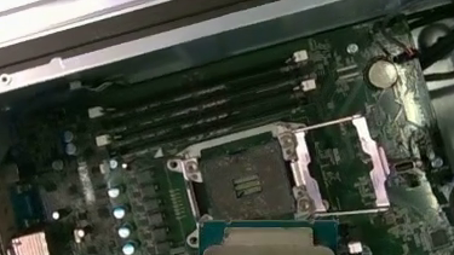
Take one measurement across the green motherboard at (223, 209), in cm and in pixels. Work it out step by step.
True size ≈ 28.4 cm
Endpoints: (46, 240), (448, 170)
Size in pixels = sqrt((448 - 46)^2 + (240 - 170)^2) = 408 px
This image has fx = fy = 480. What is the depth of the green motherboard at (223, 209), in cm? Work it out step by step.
Depth = focal length * true size / size in pixels = 480 * 28.4 / 408 = 33.4 cm
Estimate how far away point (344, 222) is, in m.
0.34
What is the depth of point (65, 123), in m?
0.35
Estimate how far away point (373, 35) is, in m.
0.35
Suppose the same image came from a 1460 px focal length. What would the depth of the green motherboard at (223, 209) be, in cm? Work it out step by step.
Depth = focal length * true size / size in pixels = 1460 * 28.4 / 408 = 101.6 cm
